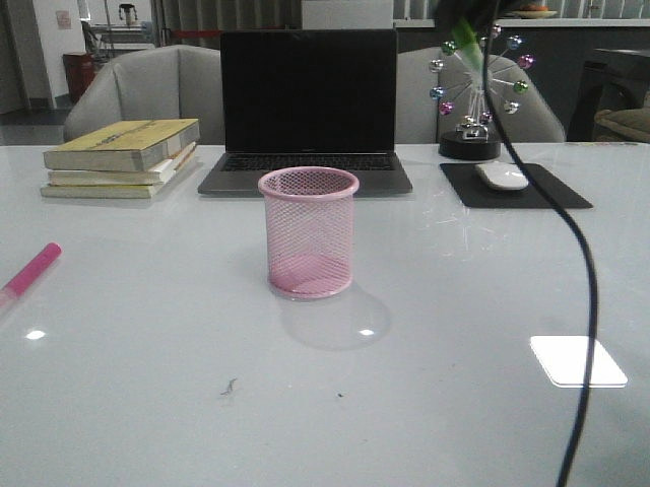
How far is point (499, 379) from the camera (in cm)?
35.0
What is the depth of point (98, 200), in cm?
69.7
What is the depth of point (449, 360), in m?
0.369
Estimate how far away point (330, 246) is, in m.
0.434
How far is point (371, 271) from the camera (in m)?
0.500
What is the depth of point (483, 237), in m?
0.567
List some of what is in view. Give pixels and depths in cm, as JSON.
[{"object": "pink highlighter pen", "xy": [52, 252], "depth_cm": 50.8}, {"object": "middle white book", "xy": [154, 176], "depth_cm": 69.7}, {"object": "olive cushion seat", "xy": [634, 124], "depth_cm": 155.3}, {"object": "pink mesh pen holder", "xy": [310, 207], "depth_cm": 41.5}, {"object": "grey laptop", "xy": [315, 96], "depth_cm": 86.5}]
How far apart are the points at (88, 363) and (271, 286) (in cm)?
16.3
